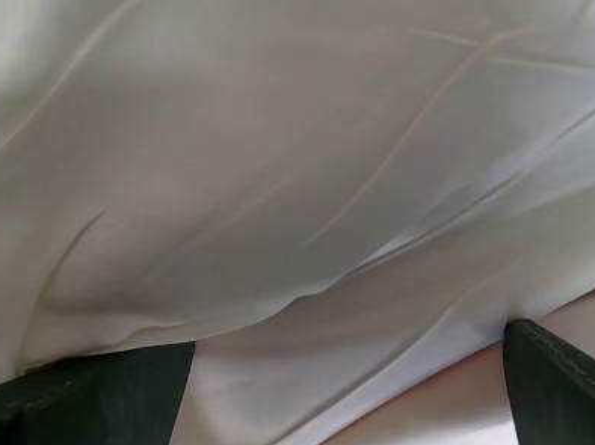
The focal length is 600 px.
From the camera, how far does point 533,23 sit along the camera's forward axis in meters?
0.111

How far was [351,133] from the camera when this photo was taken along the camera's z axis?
0.116 m

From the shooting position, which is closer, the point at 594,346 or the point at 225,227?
the point at 225,227

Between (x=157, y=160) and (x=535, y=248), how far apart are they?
0.286 ft

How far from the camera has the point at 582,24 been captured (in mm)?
113

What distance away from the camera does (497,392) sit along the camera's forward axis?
0.147 meters

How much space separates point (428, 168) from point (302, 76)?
33 millimetres

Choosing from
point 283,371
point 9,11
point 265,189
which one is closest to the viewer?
point 9,11

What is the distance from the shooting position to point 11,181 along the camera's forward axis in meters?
0.106

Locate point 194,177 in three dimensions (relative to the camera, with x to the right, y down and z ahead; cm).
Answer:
(-1.9, -0.8, 11.2)

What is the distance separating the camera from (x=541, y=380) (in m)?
0.109

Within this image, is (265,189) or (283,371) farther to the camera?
(283,371)

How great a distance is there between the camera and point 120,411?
0.375 ft

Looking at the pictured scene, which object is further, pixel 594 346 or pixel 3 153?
pixel 594 346

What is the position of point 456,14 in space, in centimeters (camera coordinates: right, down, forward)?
(2.9, -3.8, 10.8)

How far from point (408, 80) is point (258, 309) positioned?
5.6cm

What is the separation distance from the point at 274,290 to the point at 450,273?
42 mm

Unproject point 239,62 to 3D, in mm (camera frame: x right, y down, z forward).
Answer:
(-10, -28, 106)

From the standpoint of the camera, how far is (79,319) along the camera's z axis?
0.381 ft

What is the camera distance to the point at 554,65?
0.381ft

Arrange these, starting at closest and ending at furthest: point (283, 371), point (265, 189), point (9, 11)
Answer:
1. point (9, 11)
2. point (265, 189)
3. point (283, 371)

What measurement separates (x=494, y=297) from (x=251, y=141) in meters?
0.069

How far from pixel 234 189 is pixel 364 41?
0.119ft
